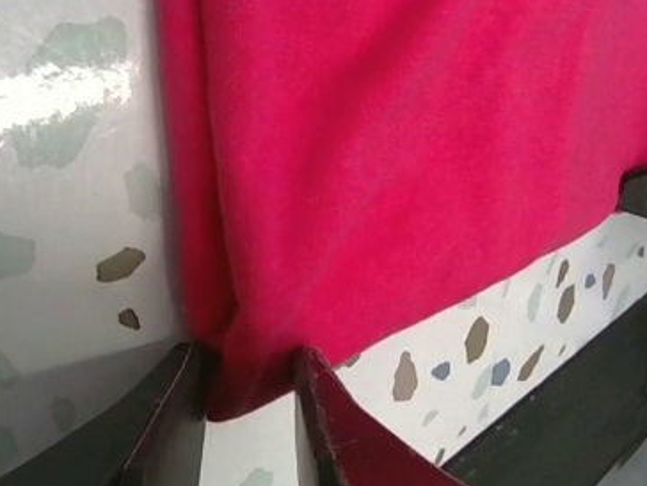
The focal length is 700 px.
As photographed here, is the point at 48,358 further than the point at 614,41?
No

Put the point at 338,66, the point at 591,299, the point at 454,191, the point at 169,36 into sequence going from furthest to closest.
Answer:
the point at 591,299 > the point at 454,191 > the point at 338,66 > the point at 169,36

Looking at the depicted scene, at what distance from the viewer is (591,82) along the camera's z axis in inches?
8.52

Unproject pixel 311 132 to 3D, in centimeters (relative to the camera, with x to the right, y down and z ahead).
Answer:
(-0.2, -2.2, 13.9)

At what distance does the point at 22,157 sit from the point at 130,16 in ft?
0.097

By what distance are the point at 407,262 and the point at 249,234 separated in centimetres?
5.4

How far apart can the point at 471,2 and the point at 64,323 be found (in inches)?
4.48

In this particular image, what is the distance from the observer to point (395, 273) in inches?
6.77

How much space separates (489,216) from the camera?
0.196m

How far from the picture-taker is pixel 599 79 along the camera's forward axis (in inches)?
8.71

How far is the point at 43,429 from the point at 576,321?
250mm

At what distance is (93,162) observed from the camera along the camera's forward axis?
11.9cm

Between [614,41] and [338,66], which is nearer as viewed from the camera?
[338,66]

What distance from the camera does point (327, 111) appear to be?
14.0 centimetres

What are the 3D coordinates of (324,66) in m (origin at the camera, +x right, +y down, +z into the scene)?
(0.000, -0.035, 0.137)

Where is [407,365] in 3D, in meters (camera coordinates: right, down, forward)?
(0.026, 0.039, 0.220)

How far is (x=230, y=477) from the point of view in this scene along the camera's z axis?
17.4 cm

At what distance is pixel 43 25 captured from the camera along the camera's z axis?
0.105 metres

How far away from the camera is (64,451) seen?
8.6 centimetres

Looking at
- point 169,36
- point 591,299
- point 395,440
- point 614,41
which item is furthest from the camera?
point 591,299

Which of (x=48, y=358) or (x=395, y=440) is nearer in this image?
(x=395, y=440)

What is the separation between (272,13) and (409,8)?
3.7 centimetres
